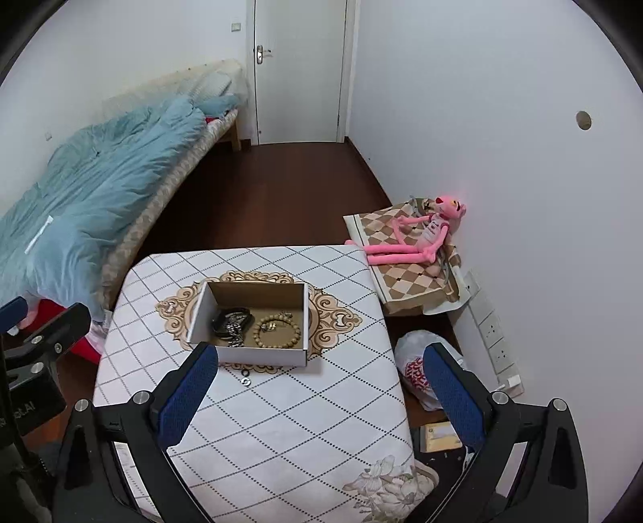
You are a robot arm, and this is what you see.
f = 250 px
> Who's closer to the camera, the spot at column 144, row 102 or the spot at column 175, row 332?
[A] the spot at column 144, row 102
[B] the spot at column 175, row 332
[B] the spot at column 175, row 332
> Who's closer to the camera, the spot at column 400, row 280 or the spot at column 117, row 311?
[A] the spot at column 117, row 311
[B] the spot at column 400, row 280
[A] the spot at column 117, row 311
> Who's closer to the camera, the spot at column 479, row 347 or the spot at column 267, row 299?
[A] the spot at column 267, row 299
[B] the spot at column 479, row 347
[A] the spot at column 267, row 299
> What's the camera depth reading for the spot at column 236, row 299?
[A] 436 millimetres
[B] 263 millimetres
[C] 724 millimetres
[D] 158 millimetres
[A] 436 millimetres
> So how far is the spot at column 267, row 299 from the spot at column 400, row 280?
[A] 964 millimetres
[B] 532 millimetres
[B] 532 millimetres
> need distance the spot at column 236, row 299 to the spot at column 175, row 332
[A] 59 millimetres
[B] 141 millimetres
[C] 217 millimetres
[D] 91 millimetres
[B] 141 millimetres
